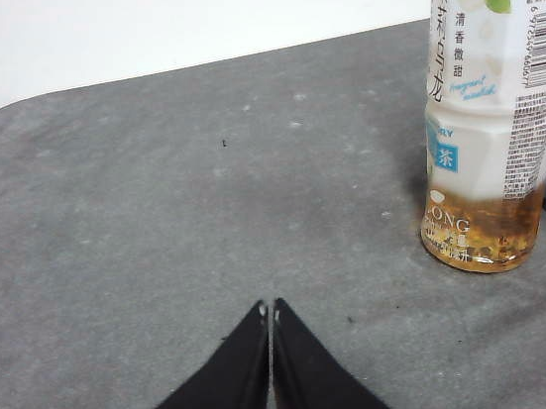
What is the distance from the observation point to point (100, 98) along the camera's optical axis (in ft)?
2.049

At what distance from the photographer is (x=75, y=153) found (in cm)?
48.7

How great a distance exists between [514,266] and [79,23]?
616 mm

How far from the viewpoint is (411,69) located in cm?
52.5

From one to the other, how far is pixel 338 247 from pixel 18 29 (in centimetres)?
57.6

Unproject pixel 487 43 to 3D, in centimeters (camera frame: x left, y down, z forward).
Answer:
(-8.5, -6.5, 18.1)

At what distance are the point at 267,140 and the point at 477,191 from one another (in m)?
0.253

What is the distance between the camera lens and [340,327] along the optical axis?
0.814 ft

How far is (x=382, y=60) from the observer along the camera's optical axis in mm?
565

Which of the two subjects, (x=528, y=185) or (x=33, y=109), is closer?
(x=528, y=185)

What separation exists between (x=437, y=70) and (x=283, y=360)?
0.544ft

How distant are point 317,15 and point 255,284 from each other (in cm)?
47.7

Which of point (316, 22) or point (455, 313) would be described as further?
point (316, 22)

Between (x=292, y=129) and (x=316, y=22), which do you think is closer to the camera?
(x=292, y=129)

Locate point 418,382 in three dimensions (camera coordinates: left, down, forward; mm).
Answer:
(-69, 85, 215)

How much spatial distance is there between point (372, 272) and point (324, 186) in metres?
0.103

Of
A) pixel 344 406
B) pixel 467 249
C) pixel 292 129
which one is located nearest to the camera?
pixel 344 406

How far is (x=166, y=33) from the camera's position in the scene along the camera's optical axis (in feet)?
2.082

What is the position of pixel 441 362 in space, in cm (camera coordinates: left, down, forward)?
(-8.3, 7.8, 22.2)

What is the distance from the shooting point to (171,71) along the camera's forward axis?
26.32 inches

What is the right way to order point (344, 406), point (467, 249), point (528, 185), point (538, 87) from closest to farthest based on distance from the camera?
point (344, 406) < point (538, 87) < point (528, 185) < point (467, 249)

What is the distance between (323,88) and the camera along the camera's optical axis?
52.3 cm

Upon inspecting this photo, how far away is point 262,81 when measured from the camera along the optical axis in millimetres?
574
